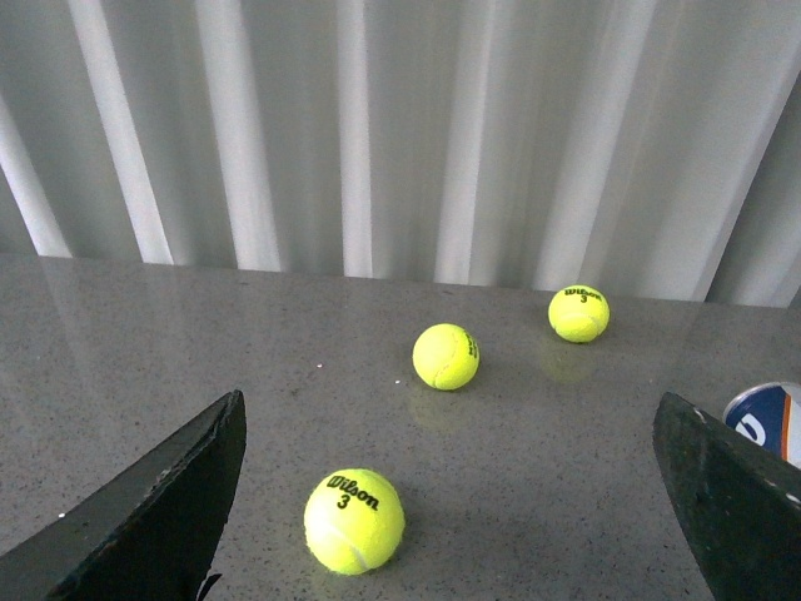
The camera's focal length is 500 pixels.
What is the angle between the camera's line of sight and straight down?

60°

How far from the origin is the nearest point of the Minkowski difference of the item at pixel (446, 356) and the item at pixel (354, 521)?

15.9 cm

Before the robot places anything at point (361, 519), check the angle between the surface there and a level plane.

36°

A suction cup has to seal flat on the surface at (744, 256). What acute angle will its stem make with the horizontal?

4°

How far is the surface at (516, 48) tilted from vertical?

2°

